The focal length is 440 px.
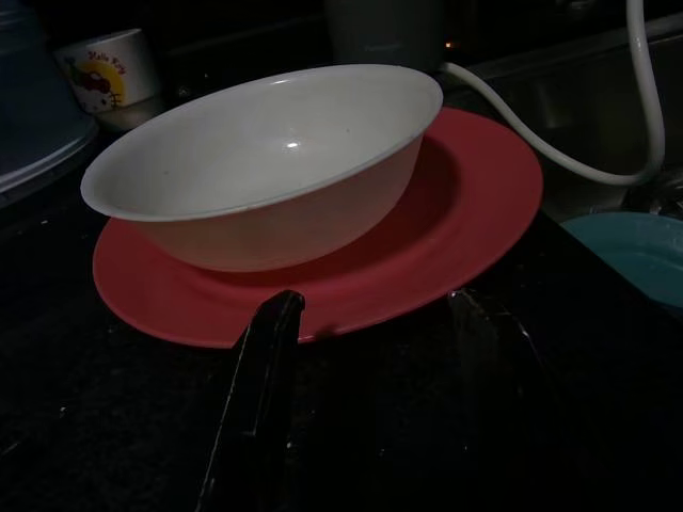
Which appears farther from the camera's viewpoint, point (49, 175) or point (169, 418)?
point (49, 175)

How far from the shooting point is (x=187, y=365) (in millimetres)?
165

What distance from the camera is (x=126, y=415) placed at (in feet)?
0.493

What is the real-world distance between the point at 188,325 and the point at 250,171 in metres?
0.119

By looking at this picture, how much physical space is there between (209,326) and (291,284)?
0.132ft

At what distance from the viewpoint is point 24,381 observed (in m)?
0.172

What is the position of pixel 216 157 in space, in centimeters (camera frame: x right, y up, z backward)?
(-7.2, 5.3, -24.6)

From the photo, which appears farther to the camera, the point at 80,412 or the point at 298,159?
the point at 298,159

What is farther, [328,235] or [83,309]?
[83,309]

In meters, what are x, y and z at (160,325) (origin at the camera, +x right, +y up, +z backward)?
(-0.065, -0.027, -0.156)

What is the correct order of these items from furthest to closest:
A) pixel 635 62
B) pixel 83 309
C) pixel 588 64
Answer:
1. pixel 588 64
2. pixel 635 62
3. pixel 83 309

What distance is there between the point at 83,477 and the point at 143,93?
0.388 metres

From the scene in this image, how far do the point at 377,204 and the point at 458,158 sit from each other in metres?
0.083

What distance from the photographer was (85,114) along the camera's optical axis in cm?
41.9

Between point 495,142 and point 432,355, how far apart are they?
0.126 m

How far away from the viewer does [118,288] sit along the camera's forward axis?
0.181 m

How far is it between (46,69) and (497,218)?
1.300 ft

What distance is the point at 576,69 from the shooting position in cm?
45.2

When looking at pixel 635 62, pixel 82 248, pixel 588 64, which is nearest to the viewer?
pixel 82 248

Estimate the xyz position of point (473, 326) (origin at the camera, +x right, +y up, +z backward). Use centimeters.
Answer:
(2.8, -1.6, -9.4)

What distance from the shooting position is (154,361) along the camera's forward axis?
0.557 ft

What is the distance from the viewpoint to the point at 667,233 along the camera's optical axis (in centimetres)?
39.0

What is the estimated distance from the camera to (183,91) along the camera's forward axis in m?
0.490
